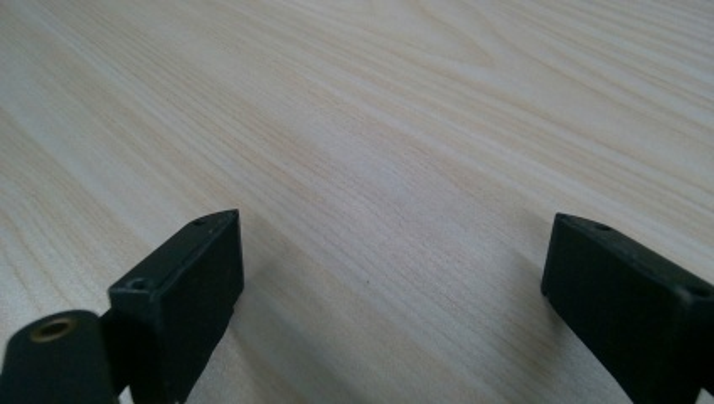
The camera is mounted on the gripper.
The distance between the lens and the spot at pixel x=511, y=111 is 132 mm.
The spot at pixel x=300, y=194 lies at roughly 116 mm from the camera.
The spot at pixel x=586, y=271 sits 72 mm from the camera.
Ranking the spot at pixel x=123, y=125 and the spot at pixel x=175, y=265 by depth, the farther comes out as the spot at pixel x=123, y=125.
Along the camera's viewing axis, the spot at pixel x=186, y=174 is 120 mm out.
